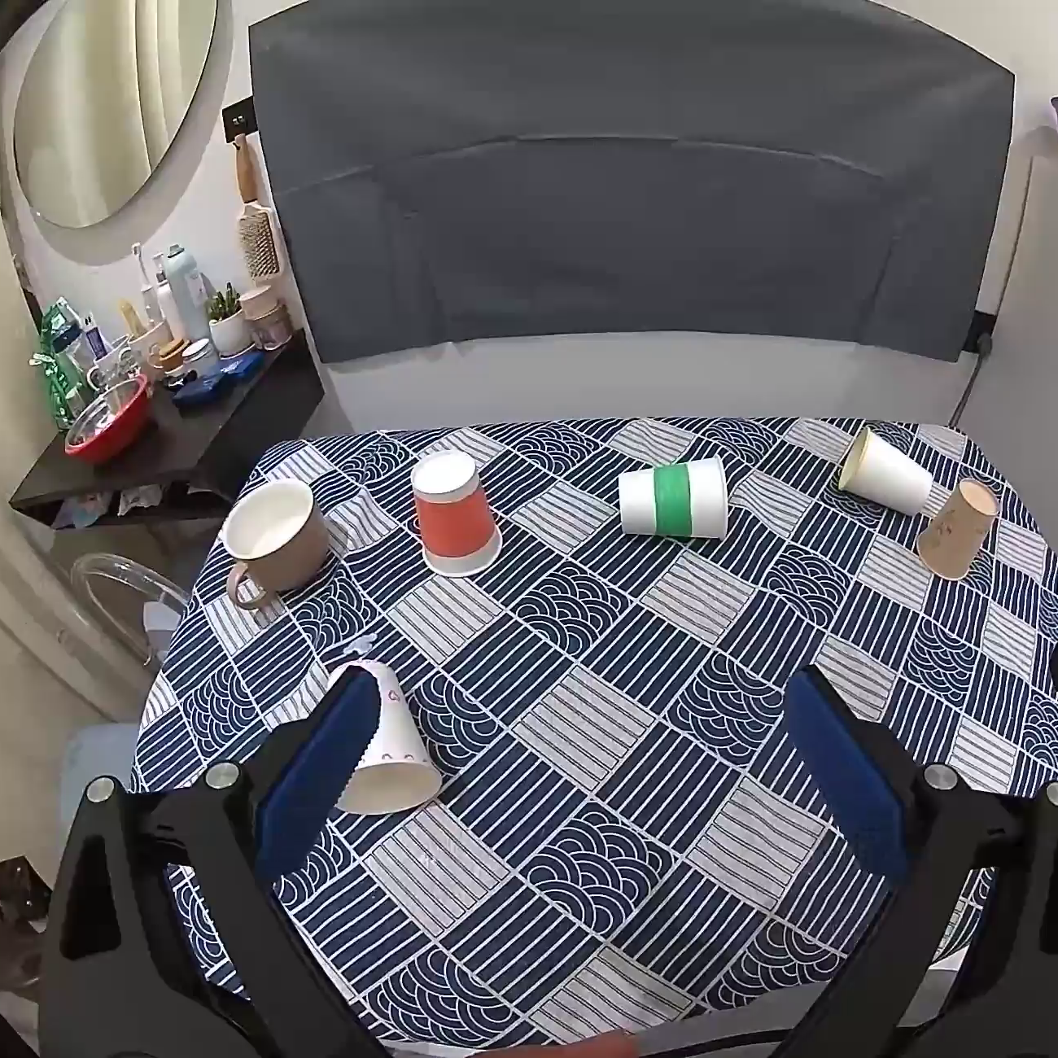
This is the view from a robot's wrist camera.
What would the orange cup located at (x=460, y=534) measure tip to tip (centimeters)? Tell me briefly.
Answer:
The length of the orange cup located at (x=460, y=534) is about 10.6 centimetres.
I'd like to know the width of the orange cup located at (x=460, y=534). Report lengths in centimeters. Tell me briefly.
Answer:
The span of the orange cup located at (x=460, y=534) from edge to edge is 5.8 centimetres.
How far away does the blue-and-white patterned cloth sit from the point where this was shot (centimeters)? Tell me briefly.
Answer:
The camera sees the blue-and-white patterned cloth at a depth of 27.2 centimetres.
